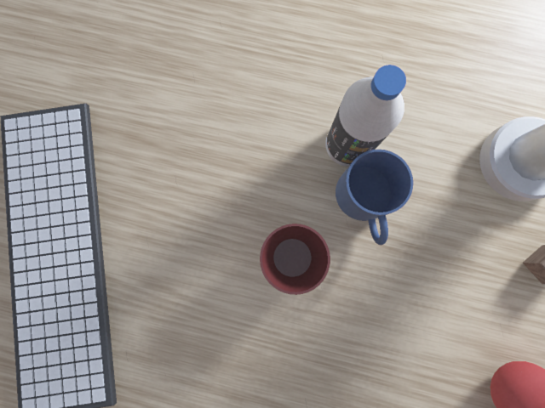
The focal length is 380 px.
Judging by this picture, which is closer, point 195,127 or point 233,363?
point 233,363

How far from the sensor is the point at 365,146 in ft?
1.510

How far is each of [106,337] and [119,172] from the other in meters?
0.237

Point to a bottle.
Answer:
(366, 115)

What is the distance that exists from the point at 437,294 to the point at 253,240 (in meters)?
0.272

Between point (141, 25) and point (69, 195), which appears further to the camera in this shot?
point (141, 25)

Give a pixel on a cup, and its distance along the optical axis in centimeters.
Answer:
[295,258], 54.9 centimeters

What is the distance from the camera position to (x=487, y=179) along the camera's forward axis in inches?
21.82

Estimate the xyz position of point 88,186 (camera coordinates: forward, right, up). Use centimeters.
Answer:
(55.7, -26.8, 2.5)

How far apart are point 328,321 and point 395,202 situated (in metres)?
0.191

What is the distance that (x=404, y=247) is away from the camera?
55.2 centimetres

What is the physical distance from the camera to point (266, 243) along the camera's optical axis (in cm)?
46.6

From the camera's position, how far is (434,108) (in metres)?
0.577

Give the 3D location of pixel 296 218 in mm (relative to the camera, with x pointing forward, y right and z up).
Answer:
(560, 35, -22)

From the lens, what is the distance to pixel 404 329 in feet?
1.765

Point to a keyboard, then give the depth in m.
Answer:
[56,260], 0.541 m

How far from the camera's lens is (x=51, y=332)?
52.9 centimetres

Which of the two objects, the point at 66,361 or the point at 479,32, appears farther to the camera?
the point at 479,32

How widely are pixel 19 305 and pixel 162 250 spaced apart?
208mm

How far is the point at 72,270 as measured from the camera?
1.768 feet

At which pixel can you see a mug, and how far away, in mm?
(375, 189), 559 mm
